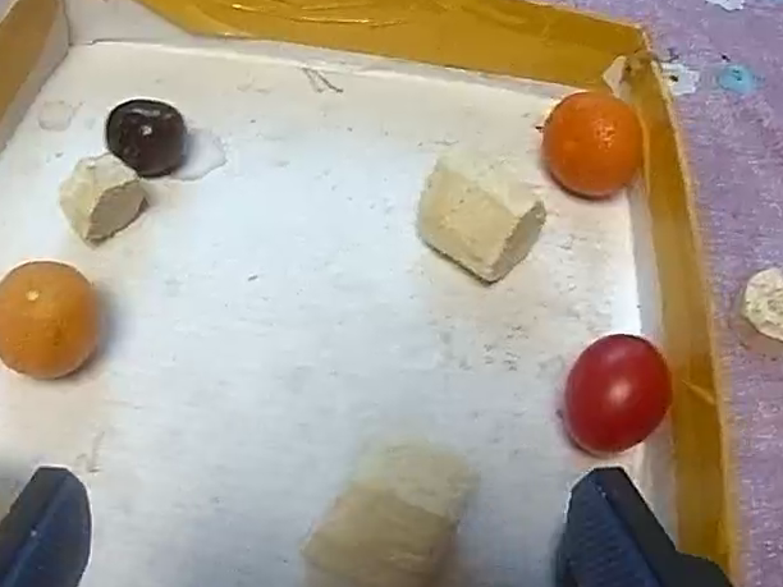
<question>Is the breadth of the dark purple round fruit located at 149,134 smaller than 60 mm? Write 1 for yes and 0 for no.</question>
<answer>1</answer>
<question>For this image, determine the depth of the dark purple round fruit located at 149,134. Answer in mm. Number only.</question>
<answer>246</answer>
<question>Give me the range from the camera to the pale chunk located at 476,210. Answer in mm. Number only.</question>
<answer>223</answer>
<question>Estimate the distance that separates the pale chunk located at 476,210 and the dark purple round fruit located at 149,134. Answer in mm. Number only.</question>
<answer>106</answer>
